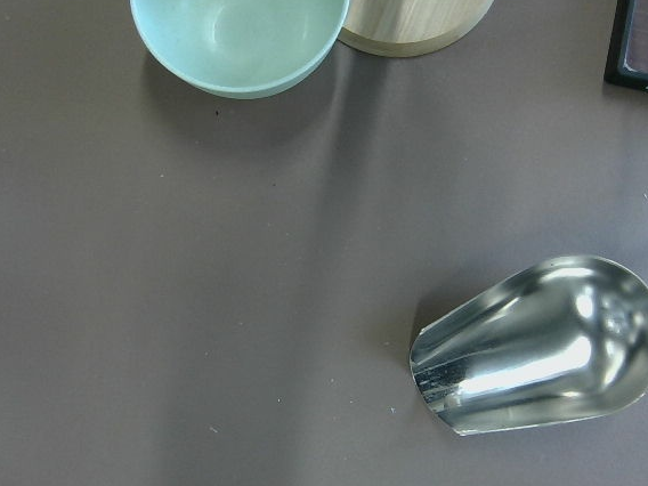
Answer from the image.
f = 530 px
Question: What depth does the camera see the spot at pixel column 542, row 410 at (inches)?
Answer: It's 13.1 inches away.

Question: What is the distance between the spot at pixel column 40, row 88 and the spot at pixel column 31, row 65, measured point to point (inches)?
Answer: That's roughly 0.7 inches.

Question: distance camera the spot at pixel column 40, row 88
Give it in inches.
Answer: Estimated at 14.8 inches.

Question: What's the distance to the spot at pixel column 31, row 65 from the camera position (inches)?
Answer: About 14.8 inches.

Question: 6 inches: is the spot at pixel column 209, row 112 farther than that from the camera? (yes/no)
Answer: Yes.

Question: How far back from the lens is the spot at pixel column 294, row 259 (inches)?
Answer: It's 14.2 inches away.

